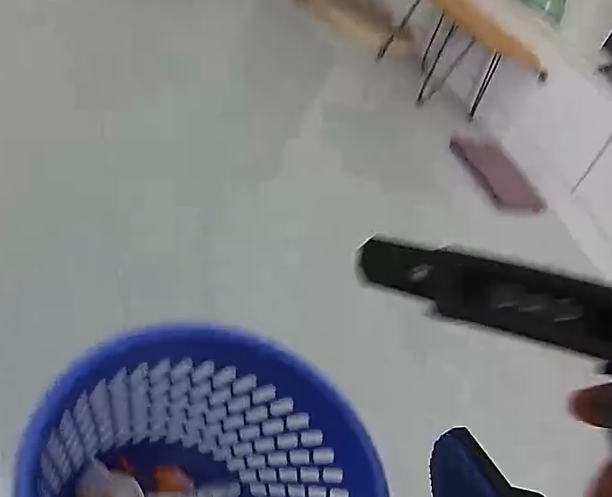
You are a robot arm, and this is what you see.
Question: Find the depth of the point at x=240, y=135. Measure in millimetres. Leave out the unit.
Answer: 1030

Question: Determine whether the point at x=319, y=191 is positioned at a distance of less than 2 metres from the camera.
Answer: yep

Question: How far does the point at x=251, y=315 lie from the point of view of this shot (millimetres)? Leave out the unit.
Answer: 733

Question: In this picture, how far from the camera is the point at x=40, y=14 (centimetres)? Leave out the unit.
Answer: 109.9

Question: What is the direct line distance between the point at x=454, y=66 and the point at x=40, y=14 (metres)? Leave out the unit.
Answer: 1.303

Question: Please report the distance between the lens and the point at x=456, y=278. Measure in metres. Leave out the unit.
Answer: 0.135

